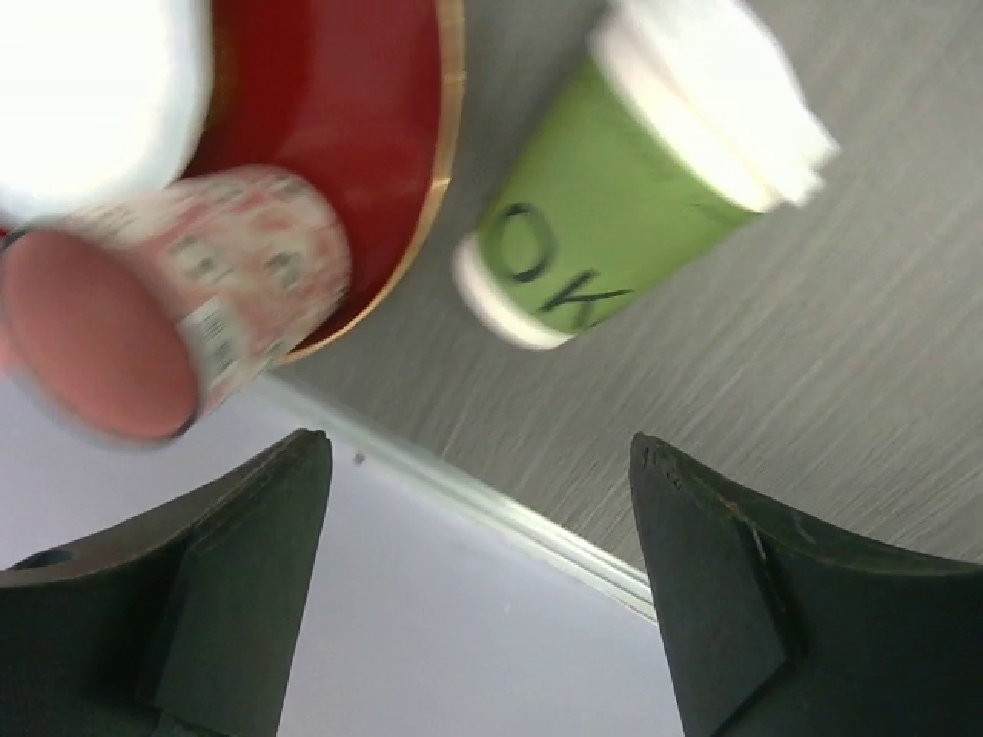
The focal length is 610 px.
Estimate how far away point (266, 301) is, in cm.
23.3
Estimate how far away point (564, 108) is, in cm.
19.0
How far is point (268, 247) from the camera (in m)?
0.240
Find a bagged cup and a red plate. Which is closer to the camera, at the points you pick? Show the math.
Bagged cup: pixel (681, 134), depth ≈ 16.7 cm
Red plate: pixel (340, 91), depth ≈ 26.7 cm
Comparison: 16.7 < 26.7
Answer: bagged cup
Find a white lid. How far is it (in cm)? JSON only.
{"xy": [725, 60], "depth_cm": 15.8}
